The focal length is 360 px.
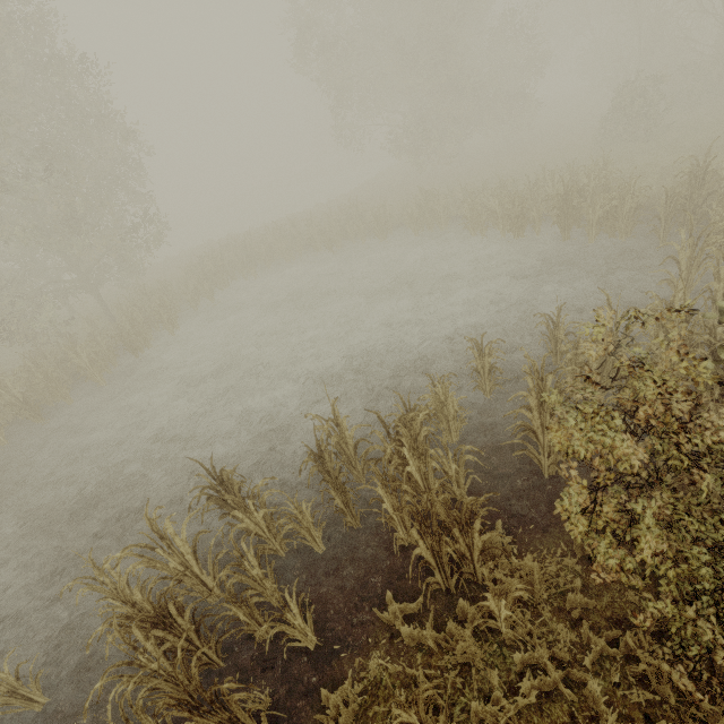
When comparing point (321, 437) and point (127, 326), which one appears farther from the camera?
point (127, 326)

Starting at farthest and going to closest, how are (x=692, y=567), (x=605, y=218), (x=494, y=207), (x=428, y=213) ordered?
(x=428, y=213) > (x=494, y=207) > (x=605, y=218) > (x=692, y=567)

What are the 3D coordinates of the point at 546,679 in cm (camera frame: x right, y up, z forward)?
(181, -310, 354)

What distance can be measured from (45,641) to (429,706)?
20.1 feet

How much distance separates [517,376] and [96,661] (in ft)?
28.0

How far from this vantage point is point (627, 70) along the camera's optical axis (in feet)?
75.5

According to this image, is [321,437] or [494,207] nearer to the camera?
[321,437]

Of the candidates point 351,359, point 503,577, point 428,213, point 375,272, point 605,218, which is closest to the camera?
point 503,577

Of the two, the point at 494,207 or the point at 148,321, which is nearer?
the point at 494,207

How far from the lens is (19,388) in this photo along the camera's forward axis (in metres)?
12.8

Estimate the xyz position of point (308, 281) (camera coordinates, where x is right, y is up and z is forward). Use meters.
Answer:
(-2.52, 3.79, 16.97)

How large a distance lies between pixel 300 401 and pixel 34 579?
6091 millimetres

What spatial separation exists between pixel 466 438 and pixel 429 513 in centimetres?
163

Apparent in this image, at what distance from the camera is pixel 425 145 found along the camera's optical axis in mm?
23078

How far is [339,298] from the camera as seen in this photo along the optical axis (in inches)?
558

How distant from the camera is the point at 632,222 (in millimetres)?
10445

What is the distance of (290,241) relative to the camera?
21.8m

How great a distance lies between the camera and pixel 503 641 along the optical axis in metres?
4.07

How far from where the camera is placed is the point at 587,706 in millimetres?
3488

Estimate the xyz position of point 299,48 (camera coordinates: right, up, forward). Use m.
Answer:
(-3.73, 18.63, 21.48)

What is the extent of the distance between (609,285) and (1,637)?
14480 millimetres
